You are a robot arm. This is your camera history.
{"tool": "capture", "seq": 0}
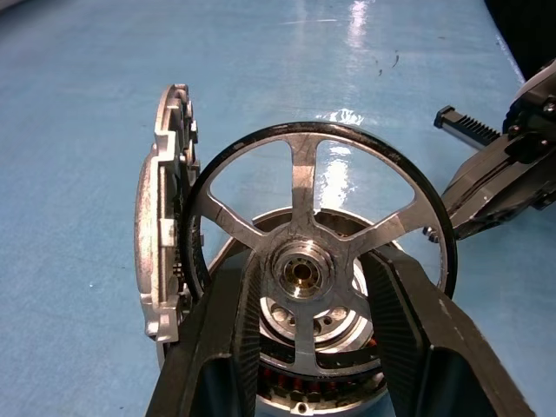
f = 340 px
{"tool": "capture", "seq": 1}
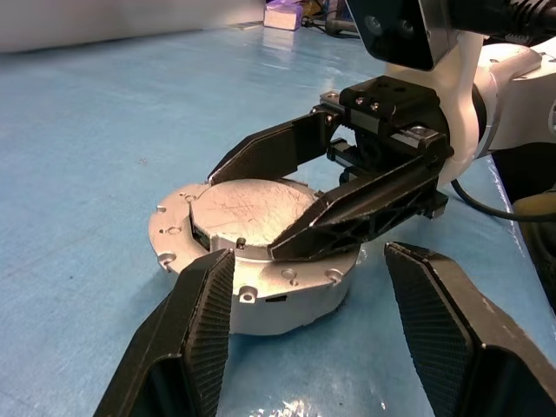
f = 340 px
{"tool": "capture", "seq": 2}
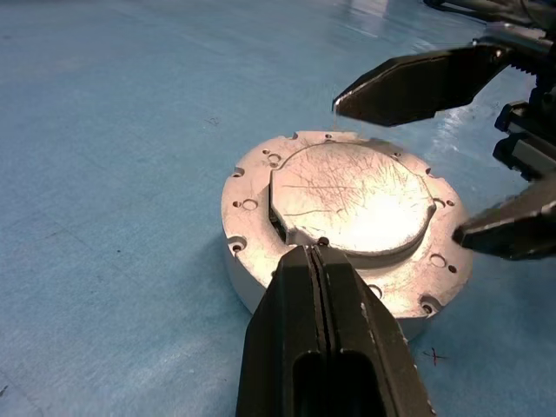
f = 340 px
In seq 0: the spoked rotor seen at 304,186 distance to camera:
4 inches
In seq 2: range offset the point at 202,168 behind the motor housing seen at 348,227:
3 inches
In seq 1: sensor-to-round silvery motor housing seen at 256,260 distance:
5 inches
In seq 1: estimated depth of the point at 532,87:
7 inches
